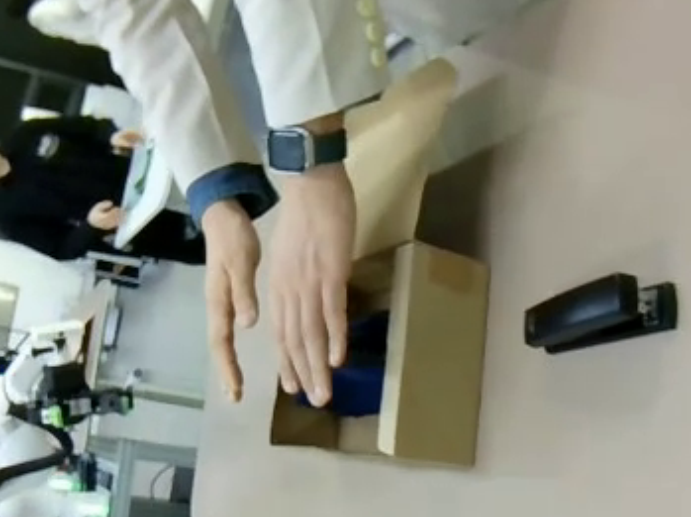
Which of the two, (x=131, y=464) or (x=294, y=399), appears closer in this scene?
(x=294, y=399)

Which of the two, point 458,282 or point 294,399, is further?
point 294,399

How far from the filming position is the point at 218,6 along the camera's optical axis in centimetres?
211.0

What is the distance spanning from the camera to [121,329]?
5.84m

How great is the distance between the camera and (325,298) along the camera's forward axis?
574 millimetres

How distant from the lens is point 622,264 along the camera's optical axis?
50.9 cm

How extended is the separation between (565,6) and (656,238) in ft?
0.87

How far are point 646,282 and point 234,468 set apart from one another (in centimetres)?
74.6

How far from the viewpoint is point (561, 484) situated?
0.50m

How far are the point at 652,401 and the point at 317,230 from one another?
0.918ft

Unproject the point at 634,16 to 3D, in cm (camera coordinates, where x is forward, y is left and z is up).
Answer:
(54.9, -23.9, 20.7)

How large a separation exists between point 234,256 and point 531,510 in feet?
1.14

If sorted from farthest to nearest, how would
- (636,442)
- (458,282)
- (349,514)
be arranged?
(349,514), (458,282), (636,442)

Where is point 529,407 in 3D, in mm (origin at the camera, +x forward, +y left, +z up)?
(556, -148, -116)

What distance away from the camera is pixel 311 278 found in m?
0.57

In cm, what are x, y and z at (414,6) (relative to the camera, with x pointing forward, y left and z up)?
(78.3, -7.8, 28.6)

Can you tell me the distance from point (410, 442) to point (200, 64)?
1.470 feet

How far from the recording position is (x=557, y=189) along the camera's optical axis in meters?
0.59

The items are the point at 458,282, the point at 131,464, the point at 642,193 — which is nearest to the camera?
the point at 642,193

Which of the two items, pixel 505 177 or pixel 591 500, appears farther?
pixel 505 177

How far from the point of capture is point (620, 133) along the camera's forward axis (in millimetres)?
539

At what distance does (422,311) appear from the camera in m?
0.60

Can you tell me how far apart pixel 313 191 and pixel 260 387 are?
0.54 meters
